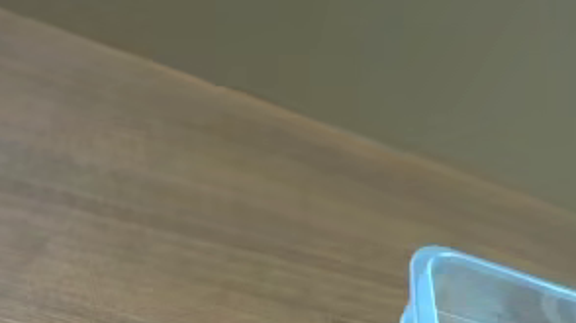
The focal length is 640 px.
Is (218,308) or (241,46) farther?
(241,46)

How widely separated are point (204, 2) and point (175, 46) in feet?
0.162

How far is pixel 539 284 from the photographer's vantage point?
0.975ft

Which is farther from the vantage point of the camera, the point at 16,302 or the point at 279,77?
the point at 279,77

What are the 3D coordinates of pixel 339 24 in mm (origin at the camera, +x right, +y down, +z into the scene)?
(49, -123, 588)

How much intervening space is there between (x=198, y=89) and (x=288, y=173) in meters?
0.137

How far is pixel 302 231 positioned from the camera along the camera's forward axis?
17.85 inches

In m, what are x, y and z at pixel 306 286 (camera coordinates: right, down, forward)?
(0.012, 0.079, 0.401)

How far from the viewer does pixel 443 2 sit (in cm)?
56.9

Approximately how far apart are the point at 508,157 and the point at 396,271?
0.829 ft

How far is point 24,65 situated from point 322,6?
0.795 ft

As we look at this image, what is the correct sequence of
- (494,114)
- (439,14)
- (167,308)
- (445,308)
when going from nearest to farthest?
(445,308), (167,308), (439,14), (494,114)

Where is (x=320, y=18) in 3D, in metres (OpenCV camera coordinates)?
(0.031, -0.127, 0.587)

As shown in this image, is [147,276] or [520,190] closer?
[147,276]

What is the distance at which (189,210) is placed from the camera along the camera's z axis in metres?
0.436

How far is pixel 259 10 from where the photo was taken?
59.1 centimetres

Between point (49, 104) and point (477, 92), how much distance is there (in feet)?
1.201

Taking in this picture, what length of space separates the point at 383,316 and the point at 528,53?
318 millimetres

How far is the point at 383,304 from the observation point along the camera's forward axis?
1.344 ft

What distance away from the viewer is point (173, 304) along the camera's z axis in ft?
1.164

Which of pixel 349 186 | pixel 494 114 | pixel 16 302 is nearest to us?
pixel 16 302

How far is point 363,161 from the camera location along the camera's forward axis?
1.920ft

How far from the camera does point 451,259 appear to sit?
0.290m
